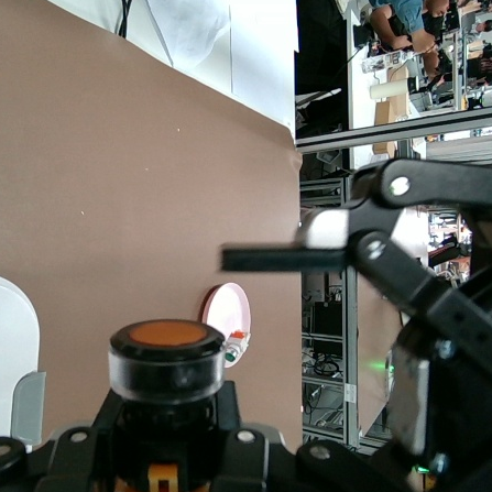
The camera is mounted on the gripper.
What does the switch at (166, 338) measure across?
3.3 centimetres
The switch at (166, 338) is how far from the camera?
12.9 centimetres
